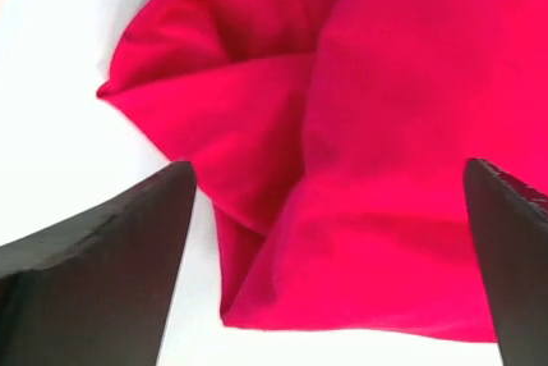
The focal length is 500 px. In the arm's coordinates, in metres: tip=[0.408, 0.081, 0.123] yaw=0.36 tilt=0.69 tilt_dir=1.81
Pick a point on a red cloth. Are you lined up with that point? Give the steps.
Red cloth: pixel (331, 83)
Spot straight below the gripper: (316, 132)
Gap right in the picture ≈ 0.006 m
Gap up in the picture ≈ 0.019 m
Picture right, in the arm's axes = (cos(yaw), sin(yaw)) = (cos(0.36), sin(0.36)) = (0.936, 0.352)
Picture up, in the arm's axes = (-sin(yaw), cos(yaw)) = (-0.352, 0.936)
Move = gap right × picture right + gap up × picture up = 0.006 × (0.936, 0.352) + 0.019 × (-0.352, 0.936) = (-0.001, 0.020) m
Target = tip + move = (0.408, 0.081) + (-0.001, 0.020) = (0.407, 0.101) m
Length of the move = √((-0.001)² + 0.020²) = 0.02002 m
Lined up (within 0.02 m)? 0.02002 ≥ 0.02, so no
